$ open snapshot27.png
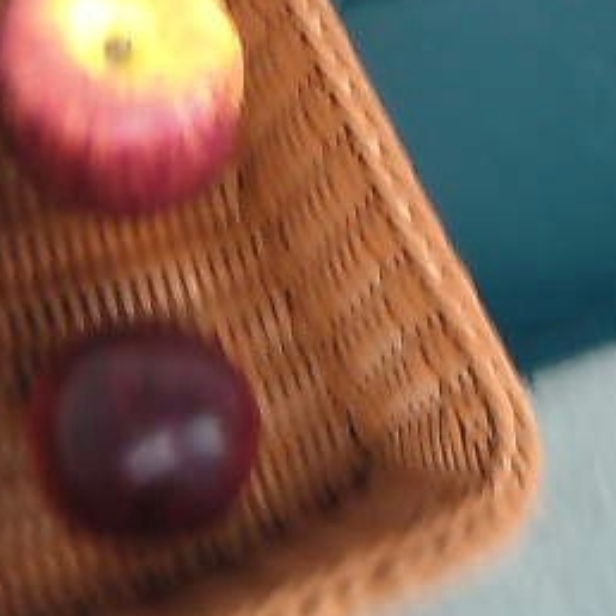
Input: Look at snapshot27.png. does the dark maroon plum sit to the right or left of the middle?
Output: left
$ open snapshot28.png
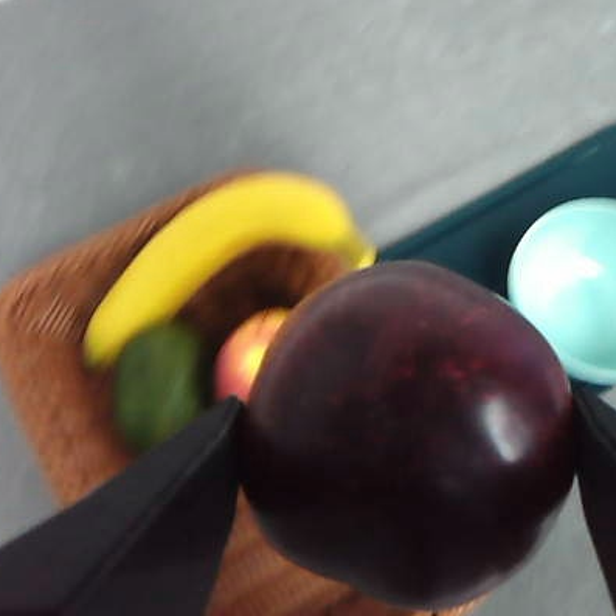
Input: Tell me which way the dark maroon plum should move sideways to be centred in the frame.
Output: left
